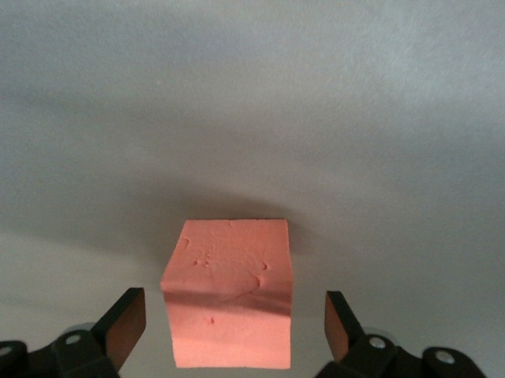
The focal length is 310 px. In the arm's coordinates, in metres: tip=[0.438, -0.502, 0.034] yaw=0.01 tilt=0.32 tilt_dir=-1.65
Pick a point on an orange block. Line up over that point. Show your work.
Orange block: pixel (229, 295)
Going straight down, the gripper lands at: (235, 307)
Offset right in the image ≈ 0.000 m
Offset up in the image ≈ 0.028 m
Image right, in the arm's axes = (cos(yaw), sin(yaw)) = (cos(0.01), sin(0.01)) = (1.000, 0.010)
Image up, in the arm's axes = (-sin(yaw), cos(yaw)) = (-0.010, 1.000)
Move = offset right · image right + offset up · image up = 0.000 · (1.000, 0.010) + 0.028 · (-0.010, 1.000) = (0.000, 0.028) m
Target = tip + move = (0.438, -0.502) + (0.000, 0.028) = (0.438, -0.474) m
Length of the move = √(0.000² + 0.028²) = 0.028 m
Already lined up (within 0.02 m)? 0.028 ≥ 0.02, so no
